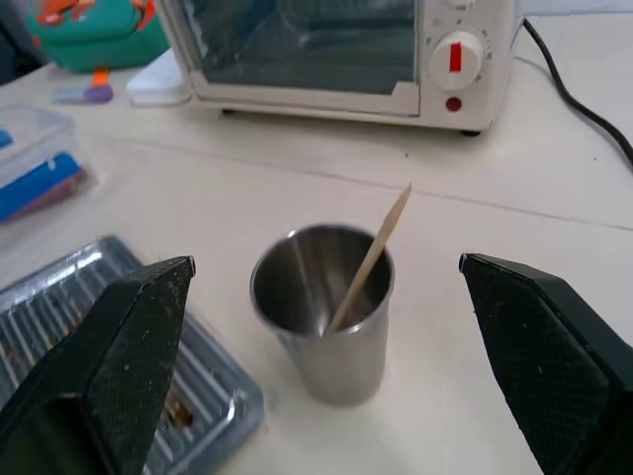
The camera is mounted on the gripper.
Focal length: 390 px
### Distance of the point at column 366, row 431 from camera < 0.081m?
No

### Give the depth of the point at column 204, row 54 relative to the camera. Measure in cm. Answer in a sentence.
Measured from the camera, the point at column 204, row 54 is 41.1cm away.

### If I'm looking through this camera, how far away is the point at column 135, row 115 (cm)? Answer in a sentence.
The range from the camera to the point at column 135, row 115 is 54.1cm.

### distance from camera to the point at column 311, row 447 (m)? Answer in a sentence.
Measured from the camera, the point at column 311, row 447 is 0.196m away.

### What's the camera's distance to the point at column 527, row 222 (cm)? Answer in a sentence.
The point at column 527, row 222 lies at roughly 26.9cm from the camera.

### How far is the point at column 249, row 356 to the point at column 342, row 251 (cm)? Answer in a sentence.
distance from the point at column 249, row 356 to the point at column 342, row 251 is roughly 9.7cm

